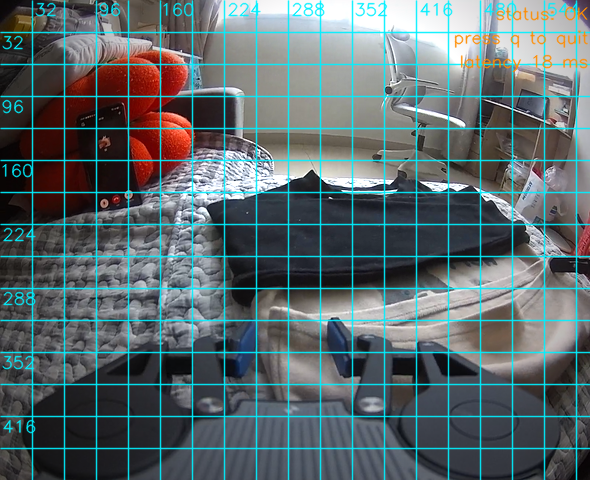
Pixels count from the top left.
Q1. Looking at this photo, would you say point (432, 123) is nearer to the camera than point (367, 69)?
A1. Yes

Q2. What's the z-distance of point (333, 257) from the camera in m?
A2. 0.23m

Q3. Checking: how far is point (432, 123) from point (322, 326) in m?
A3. 1.73m

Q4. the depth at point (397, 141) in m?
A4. 2.10m

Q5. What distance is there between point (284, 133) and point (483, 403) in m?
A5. 2.23m

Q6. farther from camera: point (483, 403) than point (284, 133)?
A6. No

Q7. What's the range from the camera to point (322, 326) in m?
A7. 0.16m

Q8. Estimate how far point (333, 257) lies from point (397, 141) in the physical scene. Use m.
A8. 2.31m

